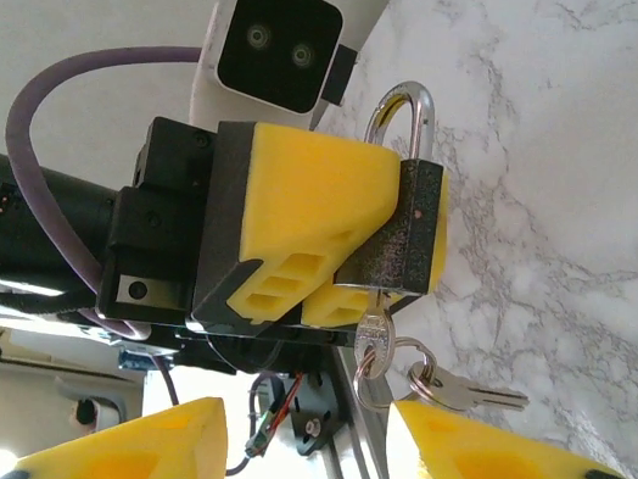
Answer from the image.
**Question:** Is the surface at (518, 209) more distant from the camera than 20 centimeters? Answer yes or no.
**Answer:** Yes

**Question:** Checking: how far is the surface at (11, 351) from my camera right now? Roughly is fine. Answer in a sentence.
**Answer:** The surface at (11, 351) sits 299 centimeters from the camera.

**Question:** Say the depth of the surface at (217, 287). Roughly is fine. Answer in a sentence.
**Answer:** From where the picture was taken, the surface at (217, 287) is about 12 centimeters away.

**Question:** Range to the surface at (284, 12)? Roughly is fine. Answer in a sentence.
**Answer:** From the lens, the surface at (284, 12) is about 17 centimeters away.

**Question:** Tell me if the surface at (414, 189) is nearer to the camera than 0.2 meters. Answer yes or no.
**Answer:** Yes

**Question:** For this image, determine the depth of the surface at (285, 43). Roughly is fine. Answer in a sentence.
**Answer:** The camera sees the surface at (285, 43) at a depth of 17 centimeters.

